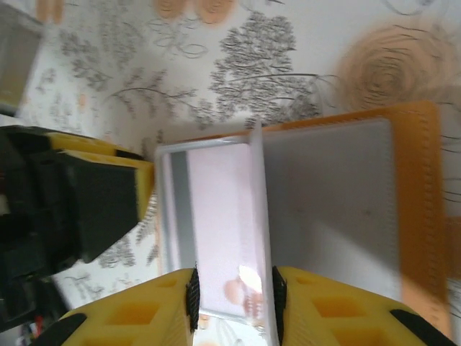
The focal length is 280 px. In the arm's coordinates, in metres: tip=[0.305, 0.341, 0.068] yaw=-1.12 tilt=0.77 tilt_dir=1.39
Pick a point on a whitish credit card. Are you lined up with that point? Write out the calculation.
Whitish credit card: at (217, 209)
Spot straight below the gripper: (291, 250)
Error right in the image ≈ -0.039 m
Error up in the image ≈ 0.016 m
Image right, in the arm's axes = (cos(yaw), sin(yaw)) = (cos(-1.12), sin(-1.12)) = (0.436, -0.900)
Image up, in the arm's axes = (-sin(yaw), cos(yaw)) = (0.900, 0.436)
Move = error right * image right + error up * image up = -0.039 * (0.436, -0.900) + 0.016 * (0.900, 0.436) = (-0.003, 0.042) m
New position = tip + move = (0.305, 0.341) + (-0.003, 0.042) = (0.302, 0.383) m
Distance to move = sqrt((-0.003)^2 + 0.042^2) = 0.042 m
Lined up (within 0.02 m)? 0.042 >= 0.02, so no
